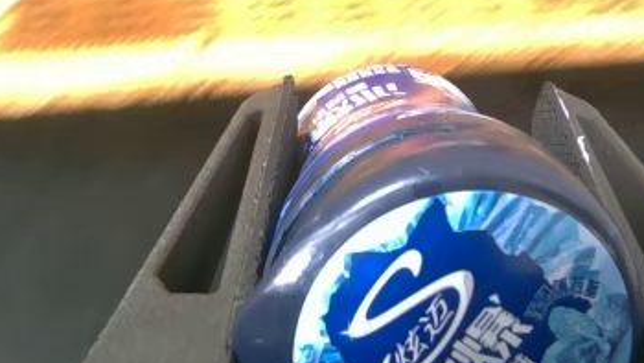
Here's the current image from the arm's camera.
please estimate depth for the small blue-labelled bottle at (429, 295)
About 8 cm from the camera.
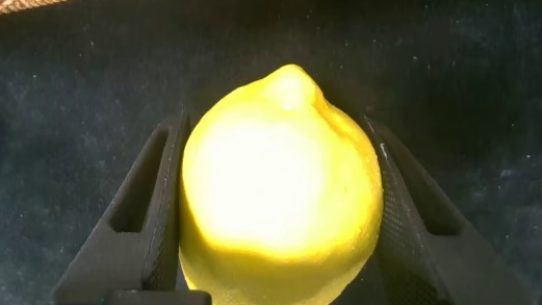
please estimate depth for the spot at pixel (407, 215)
About 10 cm from the camera.
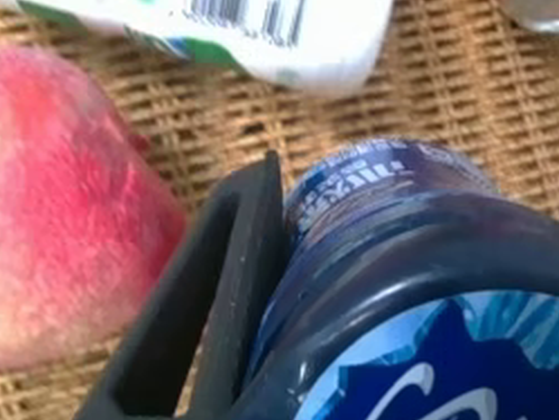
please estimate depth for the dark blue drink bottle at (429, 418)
About 8 cm from the camera.
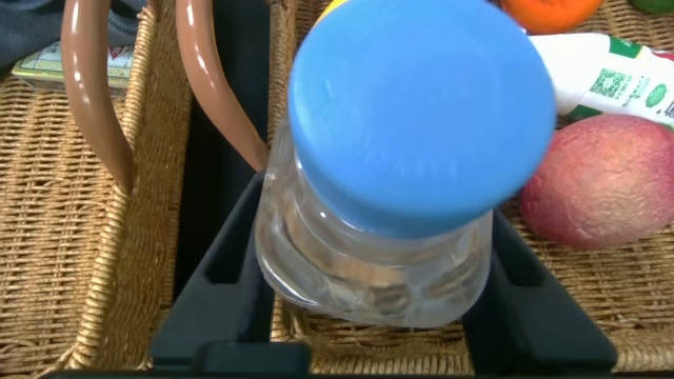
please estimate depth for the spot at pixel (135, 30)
About 22 cm from the camera.
